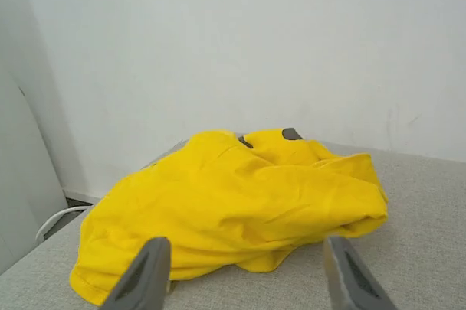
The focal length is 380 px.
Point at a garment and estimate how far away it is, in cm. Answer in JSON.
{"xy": [247, 196], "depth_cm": 26.0}
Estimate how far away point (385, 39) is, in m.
0.558
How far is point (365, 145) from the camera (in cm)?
65.8
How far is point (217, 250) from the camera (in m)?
0.265
